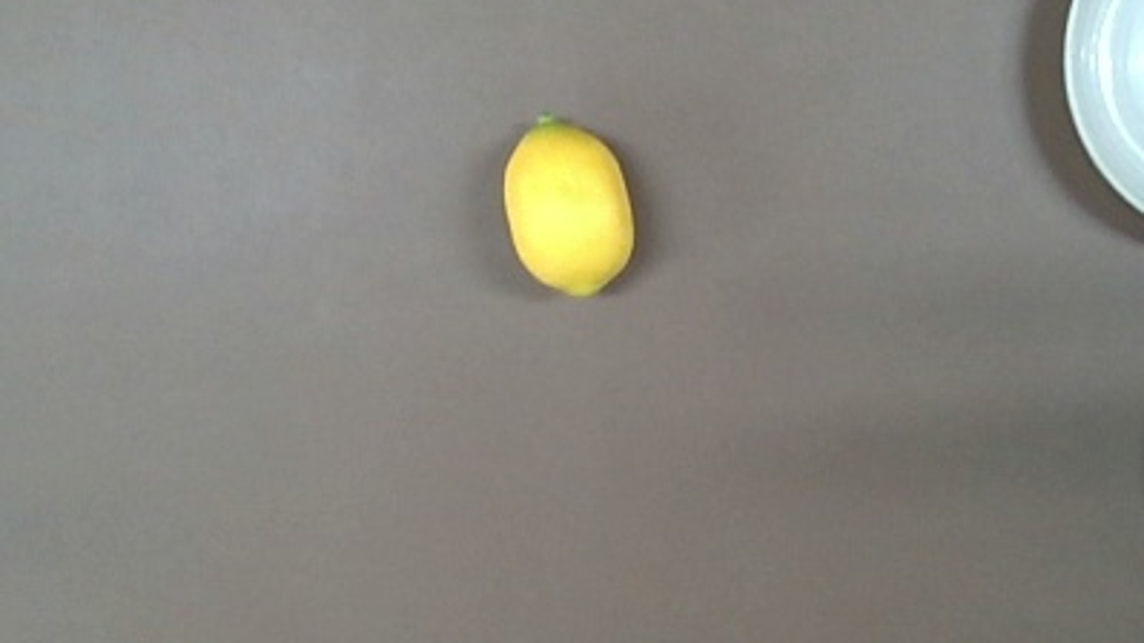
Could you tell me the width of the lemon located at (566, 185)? About 6.1 cm, judging by the image.
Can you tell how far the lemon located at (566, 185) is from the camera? Close to 53.8 cm.
